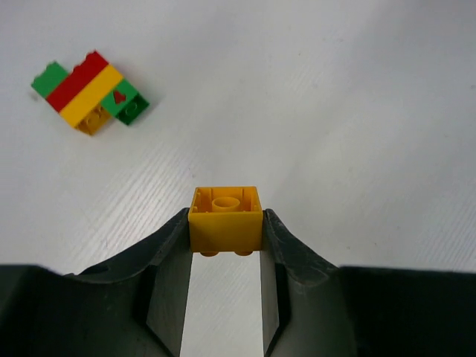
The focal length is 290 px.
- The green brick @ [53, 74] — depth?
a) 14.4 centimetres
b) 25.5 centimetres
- b
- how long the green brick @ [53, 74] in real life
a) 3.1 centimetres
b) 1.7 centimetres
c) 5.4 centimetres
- a
